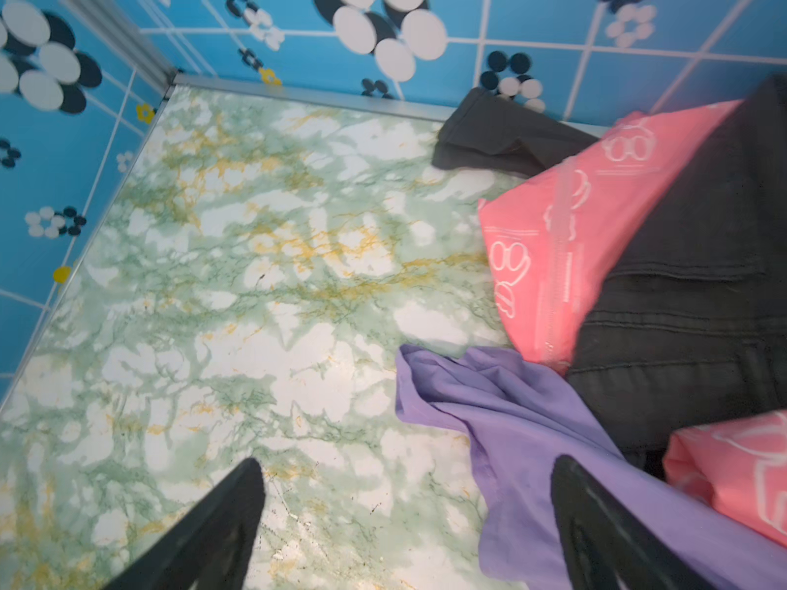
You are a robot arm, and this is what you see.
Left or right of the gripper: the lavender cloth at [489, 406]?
Right
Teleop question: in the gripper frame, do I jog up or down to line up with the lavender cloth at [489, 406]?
Down
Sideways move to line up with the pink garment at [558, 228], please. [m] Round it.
Right: 0.14 m
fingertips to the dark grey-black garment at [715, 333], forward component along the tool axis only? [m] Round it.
0.13 m
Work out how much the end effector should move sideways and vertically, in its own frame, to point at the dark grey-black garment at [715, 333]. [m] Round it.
Right: 0.22 m; down: 0.04 m
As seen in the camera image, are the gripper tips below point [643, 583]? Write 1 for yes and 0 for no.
0
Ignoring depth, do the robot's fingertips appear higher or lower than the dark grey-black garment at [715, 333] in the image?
Lower
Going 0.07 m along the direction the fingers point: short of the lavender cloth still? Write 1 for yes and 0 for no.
1
